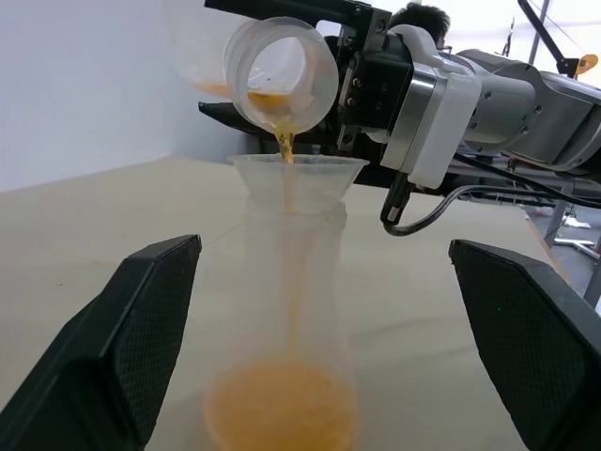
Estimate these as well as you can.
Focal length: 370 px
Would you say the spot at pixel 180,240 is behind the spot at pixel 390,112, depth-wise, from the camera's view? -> nope
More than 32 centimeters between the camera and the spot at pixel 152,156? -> yep
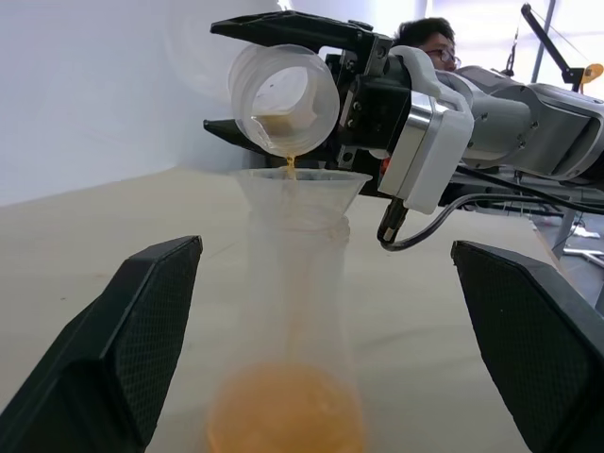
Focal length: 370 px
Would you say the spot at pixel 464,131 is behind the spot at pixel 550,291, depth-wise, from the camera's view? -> yep
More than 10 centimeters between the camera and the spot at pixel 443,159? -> yep
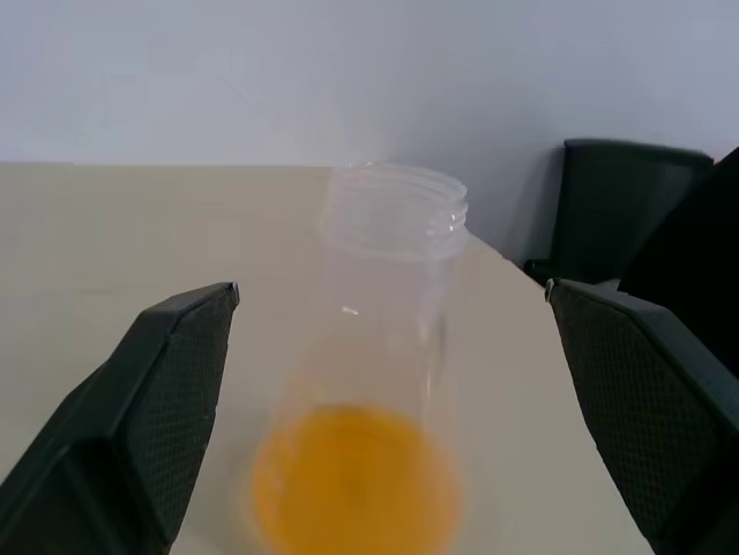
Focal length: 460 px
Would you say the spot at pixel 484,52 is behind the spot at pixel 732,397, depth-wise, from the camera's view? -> yep
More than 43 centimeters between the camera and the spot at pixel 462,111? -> yep
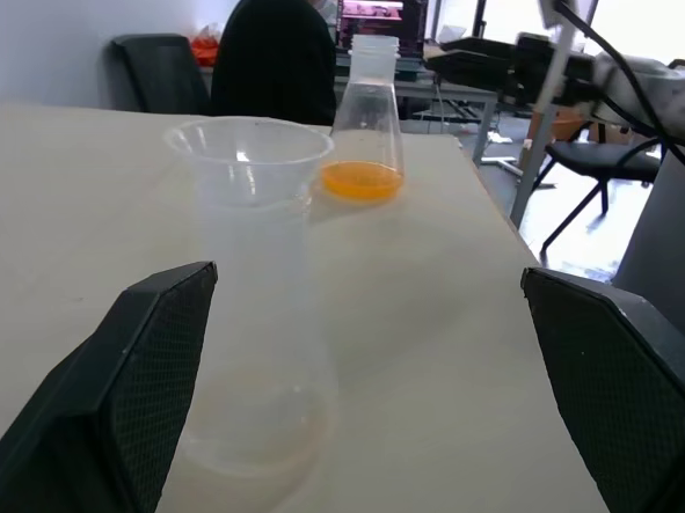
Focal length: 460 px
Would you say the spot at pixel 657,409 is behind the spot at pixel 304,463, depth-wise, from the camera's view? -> nope
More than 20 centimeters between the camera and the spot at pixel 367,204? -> yep
